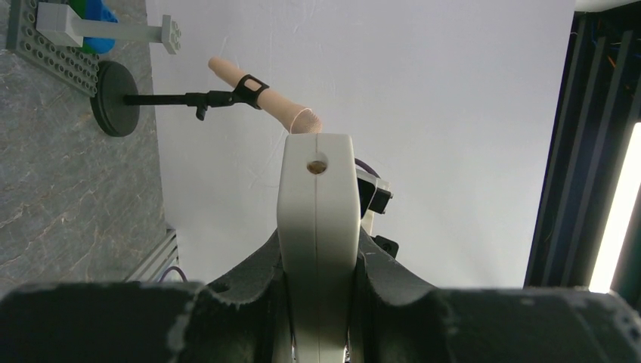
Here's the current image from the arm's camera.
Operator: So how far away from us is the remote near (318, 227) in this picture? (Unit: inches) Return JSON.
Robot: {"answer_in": 3.1}
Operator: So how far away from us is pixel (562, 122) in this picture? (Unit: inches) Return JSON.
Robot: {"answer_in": 82.8}
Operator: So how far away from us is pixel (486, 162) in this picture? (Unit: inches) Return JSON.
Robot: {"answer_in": 31.8}
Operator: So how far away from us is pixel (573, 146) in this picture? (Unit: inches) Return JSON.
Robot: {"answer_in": 80.8}
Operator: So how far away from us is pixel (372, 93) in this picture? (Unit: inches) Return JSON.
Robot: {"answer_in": 29.2}
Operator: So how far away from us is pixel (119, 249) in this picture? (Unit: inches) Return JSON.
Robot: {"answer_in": 21.1}
